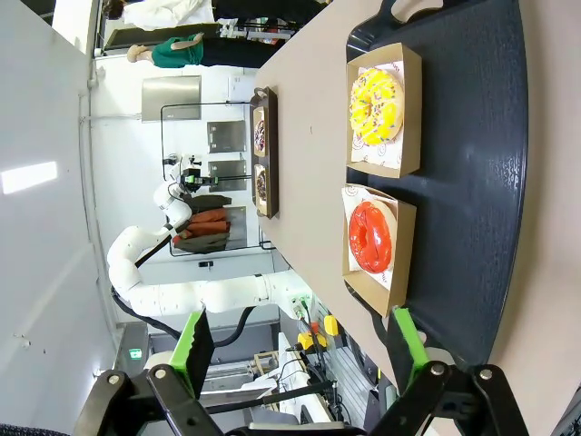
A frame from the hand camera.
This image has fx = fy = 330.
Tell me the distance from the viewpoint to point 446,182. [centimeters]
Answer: 30 cm
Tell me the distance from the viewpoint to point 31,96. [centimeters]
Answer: 210 cm
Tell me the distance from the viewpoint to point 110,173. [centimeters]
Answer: 394 cm
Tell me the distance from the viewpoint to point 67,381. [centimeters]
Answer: 243 cm
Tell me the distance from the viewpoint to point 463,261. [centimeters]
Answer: 29 cm
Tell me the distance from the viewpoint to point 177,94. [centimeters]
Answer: 394 cm
